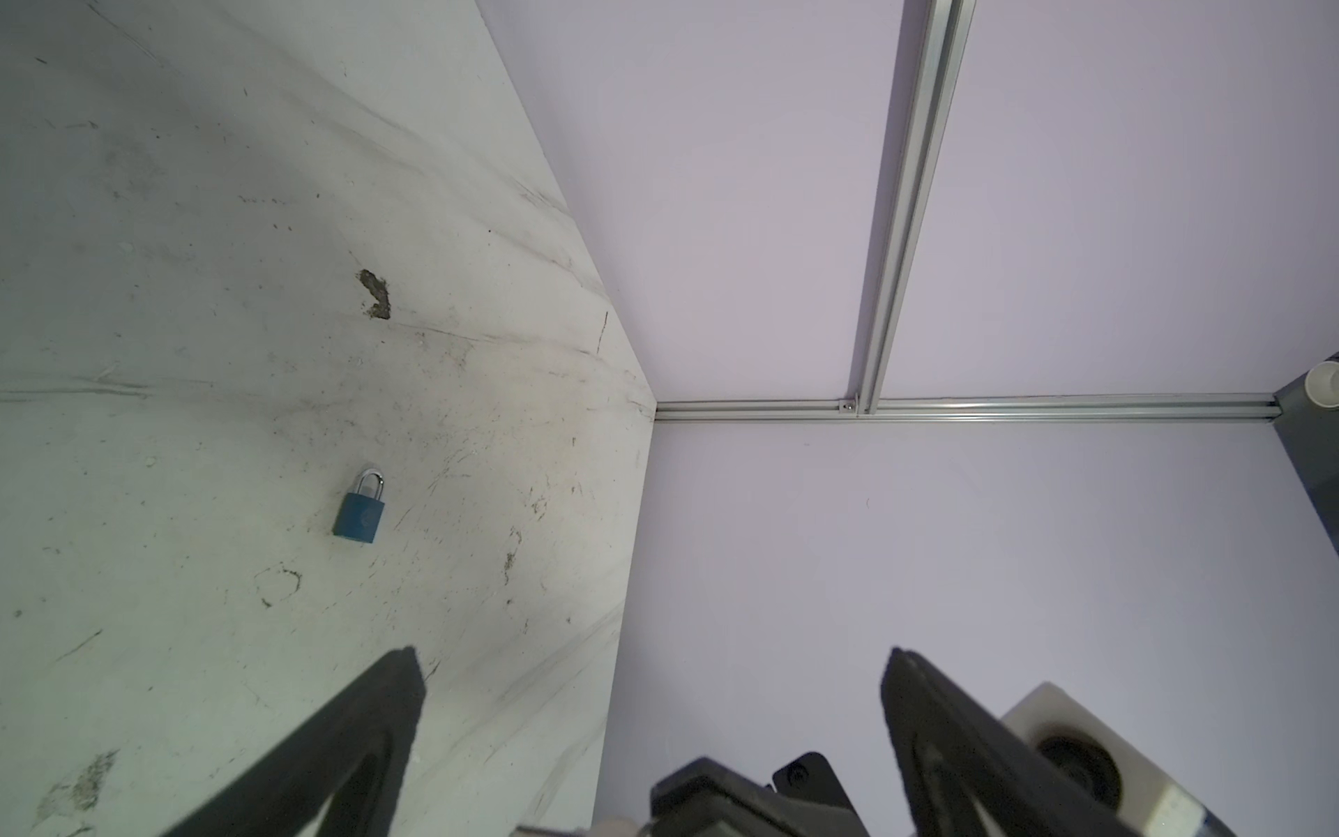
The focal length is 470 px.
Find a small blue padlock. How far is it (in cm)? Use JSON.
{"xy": [360, 513], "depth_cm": 28.7}
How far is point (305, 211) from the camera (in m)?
0.266
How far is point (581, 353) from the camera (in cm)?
59.8
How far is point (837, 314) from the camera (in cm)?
68.6
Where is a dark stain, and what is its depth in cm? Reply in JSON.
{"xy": [379, 309], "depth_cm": 31.3}
